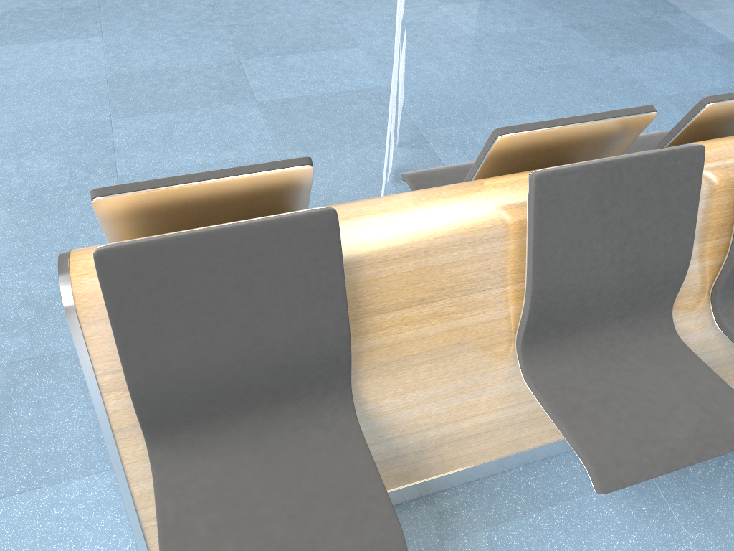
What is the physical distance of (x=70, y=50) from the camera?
370 centimetres

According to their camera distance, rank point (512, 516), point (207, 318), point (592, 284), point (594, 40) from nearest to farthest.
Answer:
point (207, 318), point (592, 284), point (512, 516), point (594, 40)

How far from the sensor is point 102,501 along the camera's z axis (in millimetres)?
1784

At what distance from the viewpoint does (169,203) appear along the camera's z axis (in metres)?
1.43

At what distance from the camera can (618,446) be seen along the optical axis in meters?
1.52

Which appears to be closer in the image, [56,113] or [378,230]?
[378,230]

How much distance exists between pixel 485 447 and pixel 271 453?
675 millimetres

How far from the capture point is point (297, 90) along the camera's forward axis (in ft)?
11.4

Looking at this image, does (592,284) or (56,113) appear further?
(56,113)

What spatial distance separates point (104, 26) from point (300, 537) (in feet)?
12.0

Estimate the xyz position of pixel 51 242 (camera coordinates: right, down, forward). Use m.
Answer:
(-1.26, -0.13, 2.53)

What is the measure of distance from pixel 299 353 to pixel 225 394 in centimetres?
19

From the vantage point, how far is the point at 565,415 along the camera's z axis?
1590 millimetres

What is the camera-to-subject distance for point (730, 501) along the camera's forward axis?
6.14 feet

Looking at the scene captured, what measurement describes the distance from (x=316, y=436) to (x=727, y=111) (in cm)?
148

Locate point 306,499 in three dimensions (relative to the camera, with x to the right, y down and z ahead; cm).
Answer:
(-13, 49, 140)

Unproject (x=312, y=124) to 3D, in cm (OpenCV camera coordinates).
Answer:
(-28, -77, 325)

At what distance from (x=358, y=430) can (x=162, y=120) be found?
7.42 ft

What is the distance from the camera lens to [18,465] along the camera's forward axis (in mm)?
1849

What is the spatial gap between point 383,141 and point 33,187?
1.61m

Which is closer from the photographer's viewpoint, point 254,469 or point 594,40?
point 254,469

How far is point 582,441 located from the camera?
153 centimetres

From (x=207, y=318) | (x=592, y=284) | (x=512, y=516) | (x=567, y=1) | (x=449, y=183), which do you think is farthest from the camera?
(x=567, y=1)
